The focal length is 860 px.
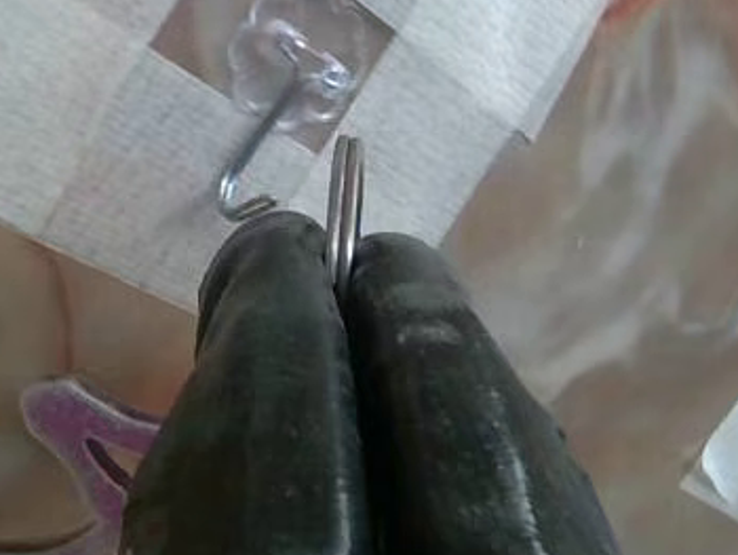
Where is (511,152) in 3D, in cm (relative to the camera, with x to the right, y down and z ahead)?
(2.5, -2.3, 15.8)

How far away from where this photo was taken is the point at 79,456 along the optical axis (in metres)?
0.143

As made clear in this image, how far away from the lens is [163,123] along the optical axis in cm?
12.4

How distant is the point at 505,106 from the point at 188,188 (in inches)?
2.32

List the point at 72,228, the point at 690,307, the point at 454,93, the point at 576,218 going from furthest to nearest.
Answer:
the point at 690,307 > the point at 576,218 > the point at 454,93 > the point at 72,228

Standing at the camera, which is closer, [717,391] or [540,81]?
[540,81]

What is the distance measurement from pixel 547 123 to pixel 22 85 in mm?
93

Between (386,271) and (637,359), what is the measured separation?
124 millimetres

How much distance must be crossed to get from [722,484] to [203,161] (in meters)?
0.184

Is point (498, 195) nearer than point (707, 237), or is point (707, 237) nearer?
point (498, 195)

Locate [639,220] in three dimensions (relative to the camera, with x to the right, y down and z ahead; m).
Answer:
(0.055, -0.012, 0.184)

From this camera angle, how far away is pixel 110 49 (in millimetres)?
115

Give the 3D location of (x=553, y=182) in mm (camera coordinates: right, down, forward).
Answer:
(34, -18, 167)

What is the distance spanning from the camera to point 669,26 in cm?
16.5

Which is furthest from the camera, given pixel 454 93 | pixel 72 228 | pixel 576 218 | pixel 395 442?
pixel 576 218

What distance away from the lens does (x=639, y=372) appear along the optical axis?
0.684 feet

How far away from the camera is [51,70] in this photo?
0.371 ft

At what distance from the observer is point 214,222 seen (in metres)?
0.136

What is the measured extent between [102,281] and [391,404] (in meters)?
0.077

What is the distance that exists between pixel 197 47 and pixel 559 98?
0.229ft

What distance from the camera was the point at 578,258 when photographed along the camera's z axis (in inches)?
7.09

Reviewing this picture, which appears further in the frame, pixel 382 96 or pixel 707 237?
pixel 707 237

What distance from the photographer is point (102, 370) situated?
0.452ft
